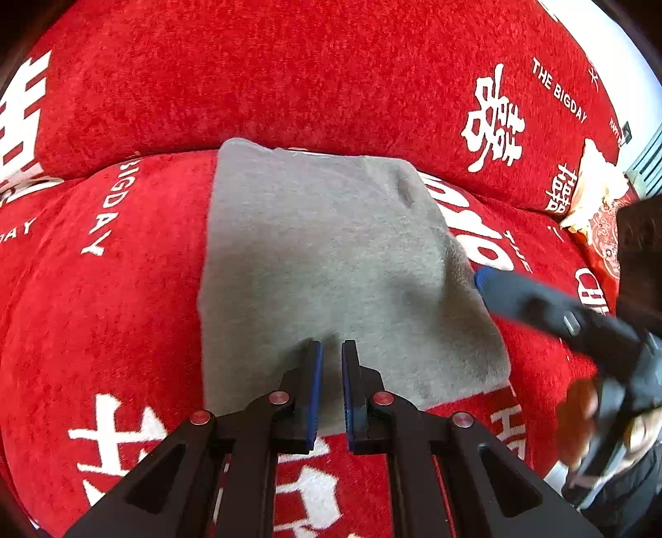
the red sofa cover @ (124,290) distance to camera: 0.15 m
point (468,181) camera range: 0.39 m
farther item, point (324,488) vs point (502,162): Point (502,162)
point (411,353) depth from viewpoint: 0.14 m
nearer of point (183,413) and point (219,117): Point (183,413)
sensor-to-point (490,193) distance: 0.41 m
